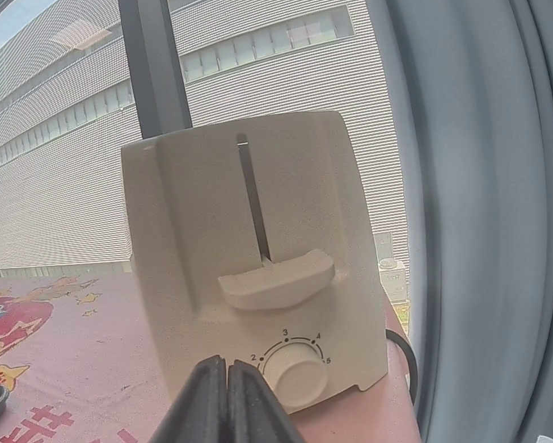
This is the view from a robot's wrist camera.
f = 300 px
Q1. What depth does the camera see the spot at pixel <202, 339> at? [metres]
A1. The spot at pixel <202, 339> sits about 0.125 metres away.

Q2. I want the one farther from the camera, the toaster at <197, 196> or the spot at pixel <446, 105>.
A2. the spot at pixel <446, 105>

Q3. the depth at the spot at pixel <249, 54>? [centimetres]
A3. The camera is 63.9 centimetres from the spot at pixel <249, 54>.

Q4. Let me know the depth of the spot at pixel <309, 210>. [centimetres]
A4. Somewhere near 14.2 centimetres.

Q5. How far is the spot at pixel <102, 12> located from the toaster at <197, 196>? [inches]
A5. Around 39.0 inches, point to point.

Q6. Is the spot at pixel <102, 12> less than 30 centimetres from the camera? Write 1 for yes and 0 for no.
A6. 0

